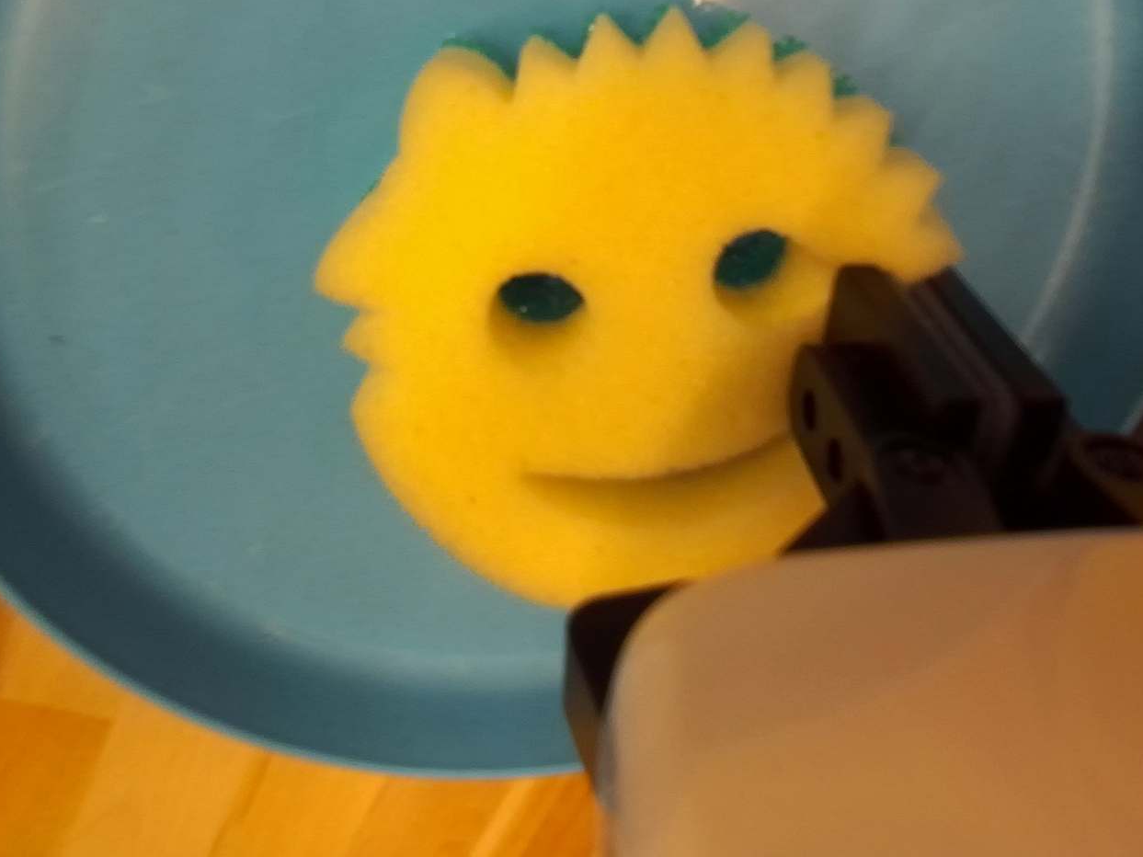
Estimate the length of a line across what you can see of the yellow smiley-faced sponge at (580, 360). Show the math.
Real size ≈ 9.8 cm
Opposite edges: (468, 565), (762, 29)
Size in pixels = √((762 - 468)² + (565 - 29)²) = 611 px
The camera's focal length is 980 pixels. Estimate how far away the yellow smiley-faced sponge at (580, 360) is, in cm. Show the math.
Depth = focal length × real size / size in pixels = 980 × 9.8 / 611 = 15.7 cm
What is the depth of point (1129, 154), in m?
0.20
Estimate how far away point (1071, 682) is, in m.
0.07
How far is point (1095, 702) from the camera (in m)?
0.07
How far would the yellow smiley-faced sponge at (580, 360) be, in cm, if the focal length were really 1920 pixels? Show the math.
Depth = focal length × real size / size in pixels = 1920 × 9.8 / 611 = 30.8 cm
